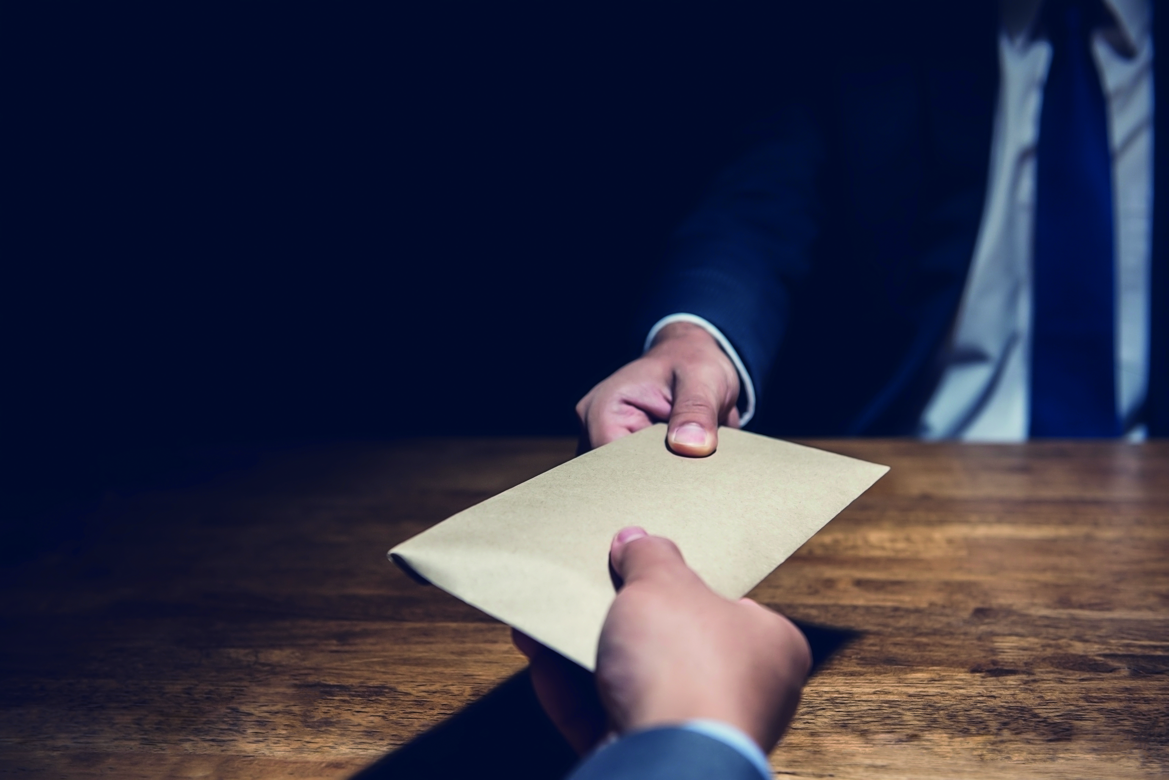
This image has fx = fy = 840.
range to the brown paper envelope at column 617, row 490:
42.7 cm
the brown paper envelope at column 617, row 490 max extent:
23.5 cm
